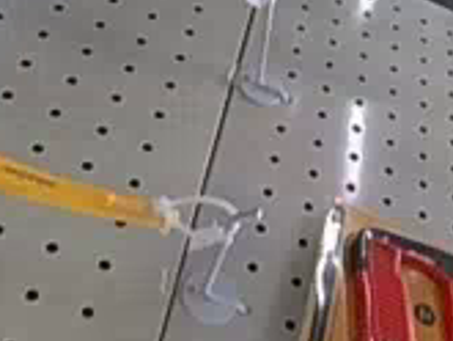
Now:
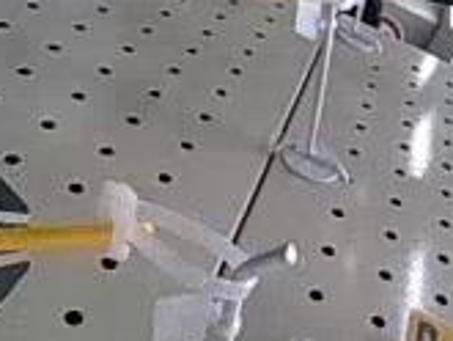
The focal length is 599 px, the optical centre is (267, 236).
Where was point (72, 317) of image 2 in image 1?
[119, 223]
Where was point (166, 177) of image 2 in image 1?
[160, 114]
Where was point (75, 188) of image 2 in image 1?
[101, 130]
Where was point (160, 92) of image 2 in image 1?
[145, 39]
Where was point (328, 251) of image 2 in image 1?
[274, 160]
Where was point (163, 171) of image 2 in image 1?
[157, 109]
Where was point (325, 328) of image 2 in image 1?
[274, 215]
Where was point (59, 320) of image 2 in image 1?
[112, 225]
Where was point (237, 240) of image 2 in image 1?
[213, 157]
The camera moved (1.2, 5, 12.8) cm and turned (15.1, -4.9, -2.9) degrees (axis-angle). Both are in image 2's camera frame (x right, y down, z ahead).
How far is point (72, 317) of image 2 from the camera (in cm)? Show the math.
In image 1: (119, 223)
Lens distortion: small
Without the rotation = (119, 223) rotated by (-15.1, 4.9, 2.9) degrees = (166, 376)
Disparity in x = 166 - 72 = 94 px
Pixels from centre = 166 - 267 = -101 px
Depth = (focal length * move right - pixels from centre * move ahead) / disparity = (599 * 1.2 - (-101) * 12.8) / 94 = (718.8 - (-1292.8)) / 94 = 2011.6 / 94 = 21.4 cm
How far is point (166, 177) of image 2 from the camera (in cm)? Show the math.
In image 1: (160, 114)
Lens distortion: small
Without the rotation = (160, 114) rotated by (-15.1, 4.9, 2.9) degrees = (216, 270)
Disparity in y = 270 - 177 = 93 px
Pixels from centre = 270 - 236 = 34 px
Depth = (focal length * move down - pixels from centre * move ahead) / disparity = (599 * 5 - 34 * 12.8) / 93 = (2995 - 435.2) / 93 = 2559.8 / 93 = 27.5 cm
